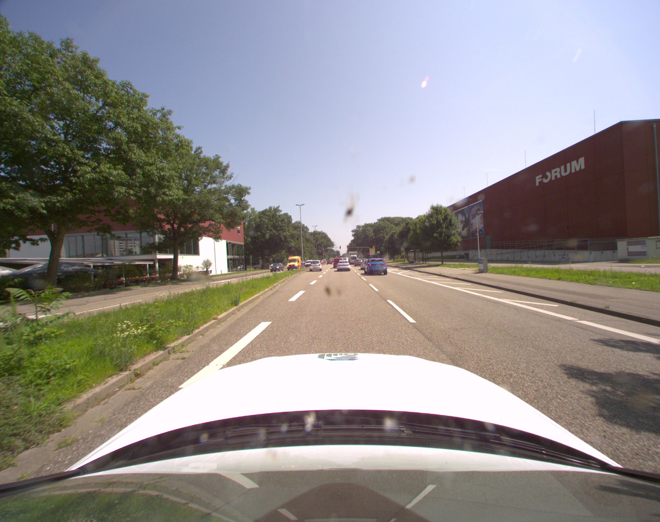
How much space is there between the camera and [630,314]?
582cm

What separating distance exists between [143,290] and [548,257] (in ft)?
124

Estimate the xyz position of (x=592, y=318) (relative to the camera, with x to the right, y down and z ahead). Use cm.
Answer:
(603, 138, 578)

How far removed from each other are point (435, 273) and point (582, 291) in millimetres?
13186

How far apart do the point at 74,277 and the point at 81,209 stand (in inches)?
325

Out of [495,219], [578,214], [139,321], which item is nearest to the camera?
[139,321]

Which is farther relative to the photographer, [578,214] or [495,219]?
[495,219]

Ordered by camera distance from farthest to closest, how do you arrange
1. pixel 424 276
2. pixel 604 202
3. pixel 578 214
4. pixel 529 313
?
pixel 578 214
pixel 604 202
pixel 424 276
pixel 529 313

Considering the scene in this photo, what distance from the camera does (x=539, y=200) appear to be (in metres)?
31.0

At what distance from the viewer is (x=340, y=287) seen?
43.5 feet

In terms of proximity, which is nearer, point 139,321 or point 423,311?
point 139,321

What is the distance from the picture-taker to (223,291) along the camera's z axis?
9.83 m

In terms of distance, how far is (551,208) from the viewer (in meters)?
29.4

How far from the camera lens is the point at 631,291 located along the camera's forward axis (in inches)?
312

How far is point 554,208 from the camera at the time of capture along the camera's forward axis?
28.9 metres

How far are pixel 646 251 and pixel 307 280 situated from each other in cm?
2481

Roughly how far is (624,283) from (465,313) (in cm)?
760

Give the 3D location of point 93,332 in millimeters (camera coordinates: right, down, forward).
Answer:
(-3996, 1195, 4096)

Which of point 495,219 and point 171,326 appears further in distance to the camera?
point 495,219

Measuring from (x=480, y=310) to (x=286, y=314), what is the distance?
543cm

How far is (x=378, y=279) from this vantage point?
59.0ft

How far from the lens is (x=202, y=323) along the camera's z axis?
5.46 m

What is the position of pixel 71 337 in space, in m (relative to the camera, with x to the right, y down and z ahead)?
(-4.29, 1.26, 4.02)
